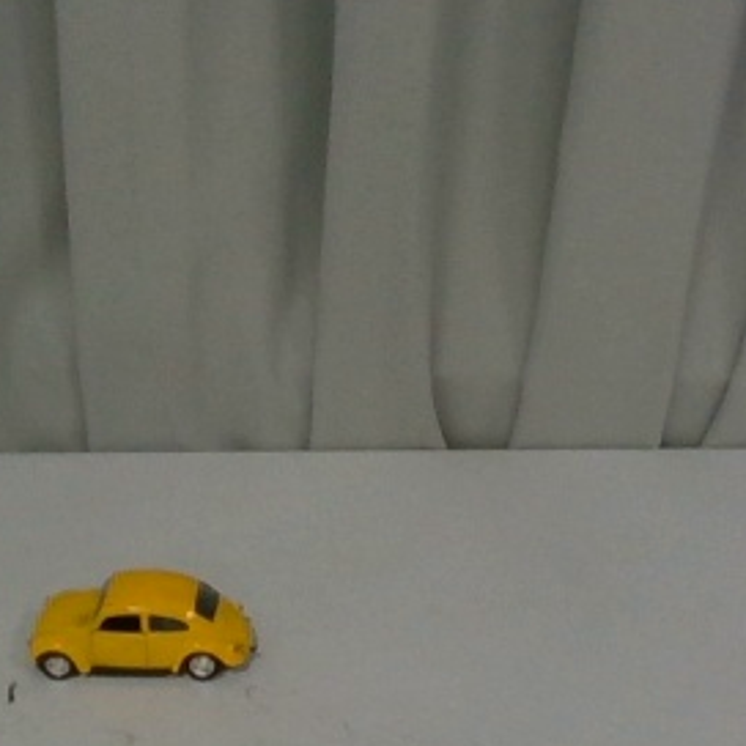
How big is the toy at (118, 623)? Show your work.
Actual size ≈ 9.9 cm
Edges: (37, 623), (250, 623)
Size in pixels = 250 - 37 = 213 px
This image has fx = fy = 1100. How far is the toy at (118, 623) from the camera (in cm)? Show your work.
Depth = focal length × actual size / size in pixels = 1100 × 9.9 / 213 = 51.1 cm
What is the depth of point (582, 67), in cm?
54.8
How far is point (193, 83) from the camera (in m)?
0.554
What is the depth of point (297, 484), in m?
0.698
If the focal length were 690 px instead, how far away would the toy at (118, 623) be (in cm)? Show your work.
Depth = focal length × actual size / size in pixels = 690 × 9.9 / 213 = 32.1 cm
